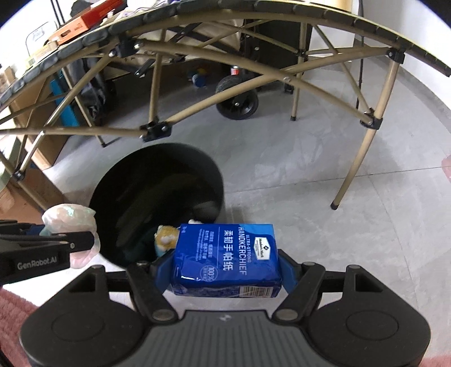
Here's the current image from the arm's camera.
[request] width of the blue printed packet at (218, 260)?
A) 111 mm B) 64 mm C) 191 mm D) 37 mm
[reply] B
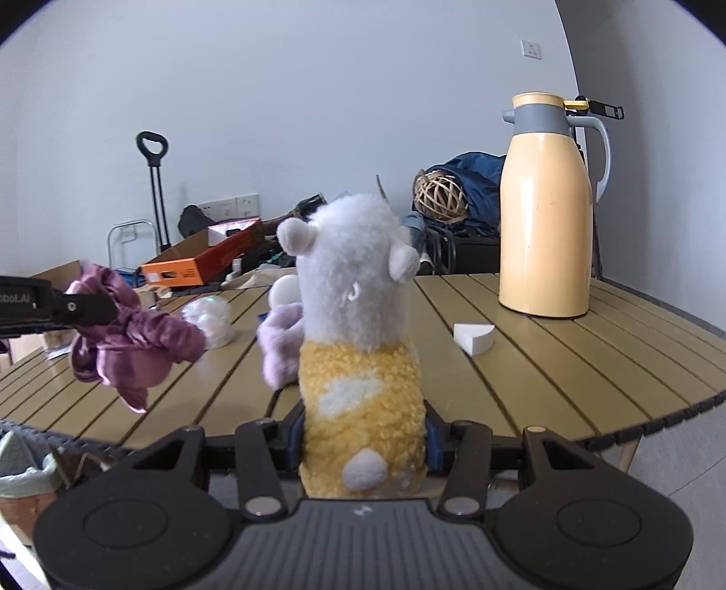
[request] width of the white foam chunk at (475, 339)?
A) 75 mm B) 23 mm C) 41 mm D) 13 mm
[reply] C
